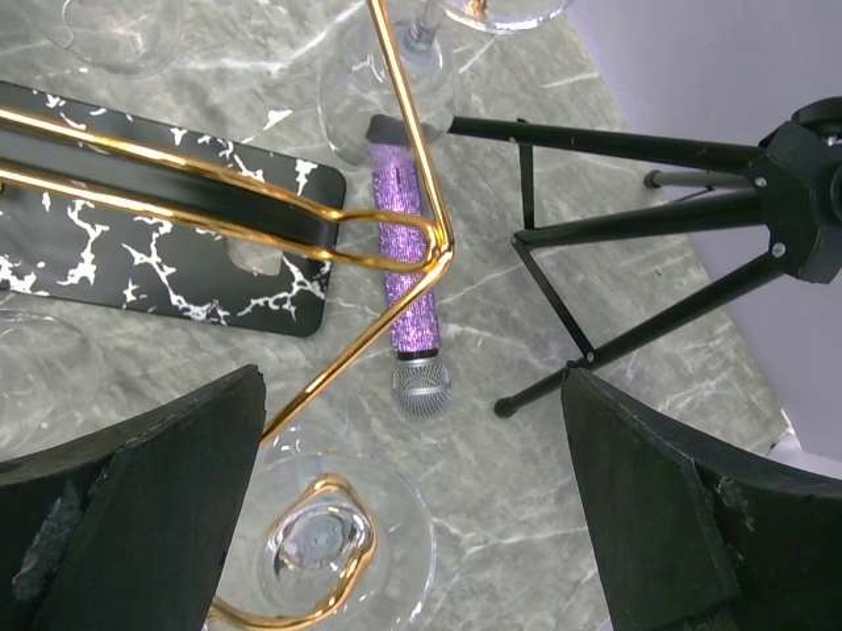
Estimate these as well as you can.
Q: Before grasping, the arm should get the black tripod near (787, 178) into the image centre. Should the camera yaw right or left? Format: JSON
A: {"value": "right"}
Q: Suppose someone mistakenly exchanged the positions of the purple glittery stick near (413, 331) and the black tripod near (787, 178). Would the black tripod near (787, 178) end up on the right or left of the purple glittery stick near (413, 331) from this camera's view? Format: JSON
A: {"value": "left"}
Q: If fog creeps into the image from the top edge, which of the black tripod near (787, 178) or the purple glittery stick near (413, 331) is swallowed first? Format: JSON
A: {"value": "the black tripod"}
